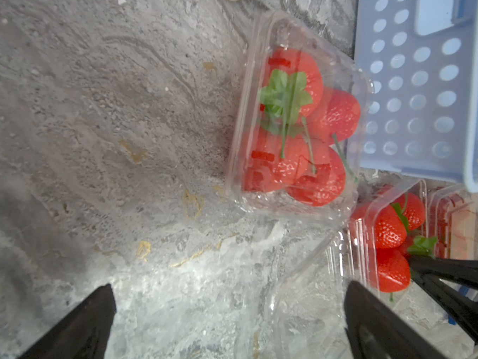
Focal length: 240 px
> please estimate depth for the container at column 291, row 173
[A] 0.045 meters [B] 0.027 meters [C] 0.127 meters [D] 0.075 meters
[C]
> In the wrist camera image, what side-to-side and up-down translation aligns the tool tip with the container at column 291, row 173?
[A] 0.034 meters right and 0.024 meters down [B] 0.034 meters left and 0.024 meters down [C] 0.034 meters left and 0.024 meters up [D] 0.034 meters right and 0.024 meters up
[D]
